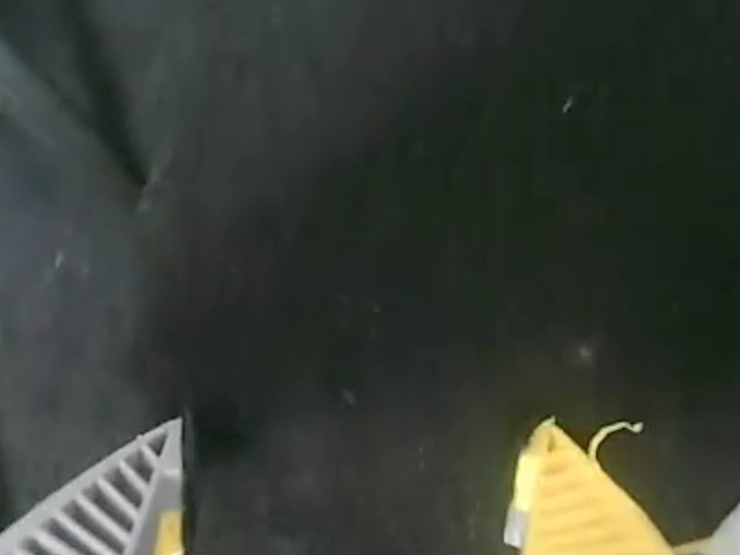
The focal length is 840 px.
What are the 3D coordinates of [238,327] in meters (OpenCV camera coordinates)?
(-0.018, 0.007, 0.114)

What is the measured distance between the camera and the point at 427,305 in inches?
4.54

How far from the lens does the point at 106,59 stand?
4.02 inches

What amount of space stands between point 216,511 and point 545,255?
6.0 cm

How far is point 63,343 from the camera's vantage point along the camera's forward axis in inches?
4.41

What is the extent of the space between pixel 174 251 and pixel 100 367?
20mm

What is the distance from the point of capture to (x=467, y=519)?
126mm

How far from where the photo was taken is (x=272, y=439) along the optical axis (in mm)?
119

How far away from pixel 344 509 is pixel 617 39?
2.88 inches

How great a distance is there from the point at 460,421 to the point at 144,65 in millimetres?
65

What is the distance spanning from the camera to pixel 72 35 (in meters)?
0.101

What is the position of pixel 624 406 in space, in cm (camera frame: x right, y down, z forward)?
(3.6, 1.8, 12.3)

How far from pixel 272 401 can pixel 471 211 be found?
0.038 m

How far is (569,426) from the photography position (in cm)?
12.3

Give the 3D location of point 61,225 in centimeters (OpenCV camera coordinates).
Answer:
(-4.0, -0.7, 10.7)

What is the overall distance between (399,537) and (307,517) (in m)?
0.014

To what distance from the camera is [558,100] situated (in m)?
0.109

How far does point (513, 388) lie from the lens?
0.120 m
